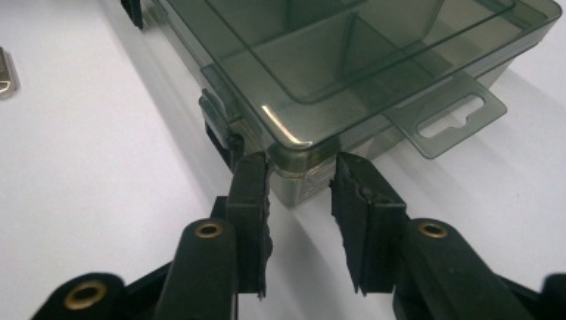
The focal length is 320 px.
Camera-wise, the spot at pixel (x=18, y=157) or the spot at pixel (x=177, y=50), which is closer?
spot at pixel (x=18, y=157)
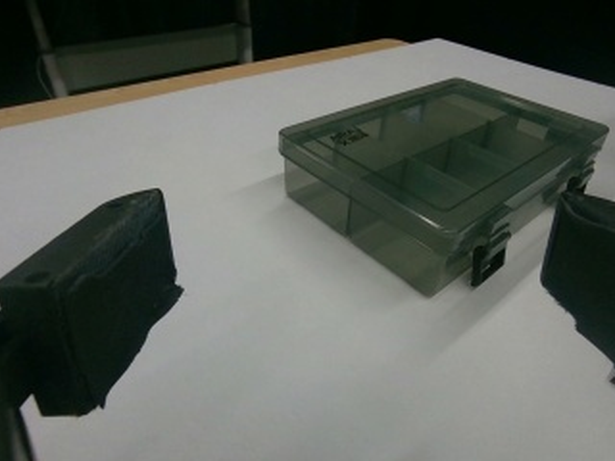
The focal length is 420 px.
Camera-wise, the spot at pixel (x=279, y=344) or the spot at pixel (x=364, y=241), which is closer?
spot at pixel (x=279, y=344)
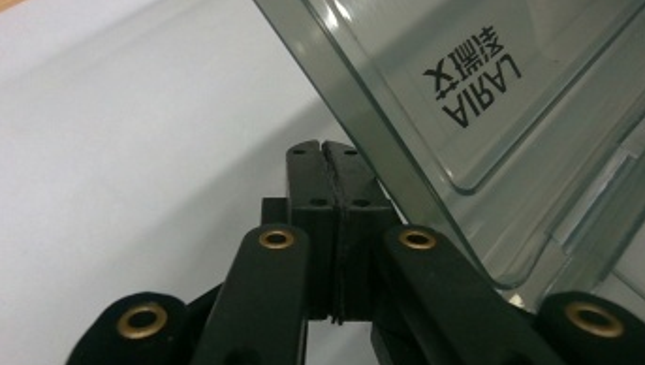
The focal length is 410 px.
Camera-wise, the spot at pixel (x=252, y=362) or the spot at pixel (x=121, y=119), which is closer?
spot at pixel (x=252, y=362)
